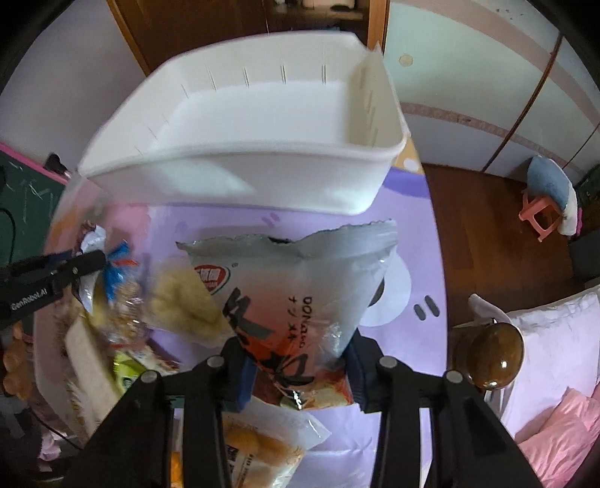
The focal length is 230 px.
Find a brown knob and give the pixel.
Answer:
[495,356]

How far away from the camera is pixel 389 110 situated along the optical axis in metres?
0.136

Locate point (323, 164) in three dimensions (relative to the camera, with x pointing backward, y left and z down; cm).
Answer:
(-12.7, -1.4, -5.6)

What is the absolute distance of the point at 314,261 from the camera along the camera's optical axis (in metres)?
0.086

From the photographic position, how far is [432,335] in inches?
6.16

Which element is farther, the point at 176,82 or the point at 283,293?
the point at 176,82

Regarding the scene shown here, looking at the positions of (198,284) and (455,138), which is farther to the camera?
(455,138)

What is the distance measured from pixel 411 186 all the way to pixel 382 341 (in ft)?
0.484

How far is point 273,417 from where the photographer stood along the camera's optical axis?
0.107 m

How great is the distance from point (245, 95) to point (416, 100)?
73.8cm

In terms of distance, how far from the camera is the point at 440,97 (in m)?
0.593

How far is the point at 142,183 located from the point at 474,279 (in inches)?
44.66

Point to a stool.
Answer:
[543, 207]

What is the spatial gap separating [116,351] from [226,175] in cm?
18.7

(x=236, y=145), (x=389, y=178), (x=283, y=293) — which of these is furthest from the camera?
(x=389, y=178)

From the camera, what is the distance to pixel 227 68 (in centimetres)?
24.6

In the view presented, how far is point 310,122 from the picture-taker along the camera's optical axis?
23.8cm

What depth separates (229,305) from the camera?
8.9cm

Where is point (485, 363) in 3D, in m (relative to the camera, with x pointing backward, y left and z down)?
(-0.235, -0.279, 0.159)
